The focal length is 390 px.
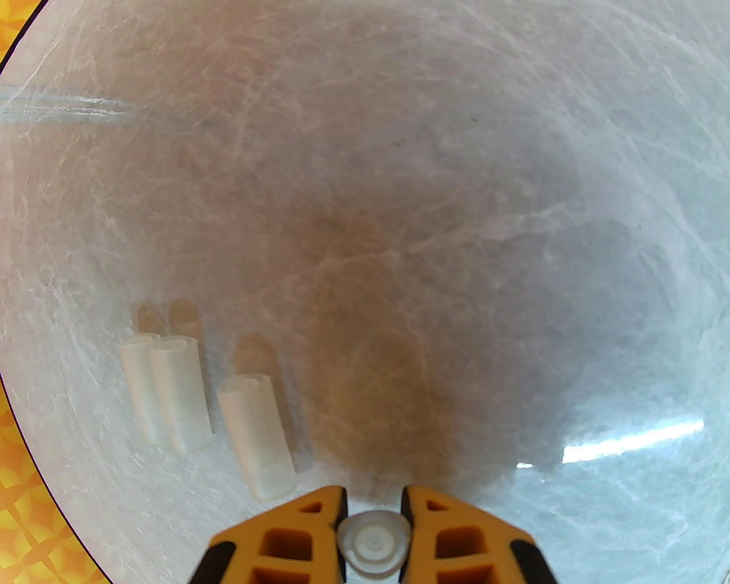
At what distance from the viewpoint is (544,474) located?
8.5 centimetres

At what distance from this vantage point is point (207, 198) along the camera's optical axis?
3.84 inches

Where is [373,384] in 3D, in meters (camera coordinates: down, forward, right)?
(0.019, 0.094, 0.003)

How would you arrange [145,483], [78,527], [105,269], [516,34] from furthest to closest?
[78,527]
[145,483]
[105,269]
[516,34]

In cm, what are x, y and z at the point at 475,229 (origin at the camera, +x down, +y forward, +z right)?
(-1.7, 7.9, 2.4)

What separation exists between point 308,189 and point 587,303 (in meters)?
0.07

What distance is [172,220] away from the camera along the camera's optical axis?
0.10 meters

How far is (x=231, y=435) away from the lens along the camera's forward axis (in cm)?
9.8

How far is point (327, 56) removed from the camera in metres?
0.08

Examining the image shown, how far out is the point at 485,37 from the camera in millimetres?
67

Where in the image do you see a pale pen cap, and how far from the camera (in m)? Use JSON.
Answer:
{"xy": [373, 541], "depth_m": 0.067}

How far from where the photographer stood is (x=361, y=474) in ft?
0.34

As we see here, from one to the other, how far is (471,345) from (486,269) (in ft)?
0.06

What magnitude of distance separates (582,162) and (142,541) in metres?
0.28

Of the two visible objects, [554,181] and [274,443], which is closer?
[554,181]

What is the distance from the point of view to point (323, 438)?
0.338ft

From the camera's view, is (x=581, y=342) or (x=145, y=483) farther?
(x=145, y=483)

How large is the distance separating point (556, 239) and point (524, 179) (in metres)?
0.01
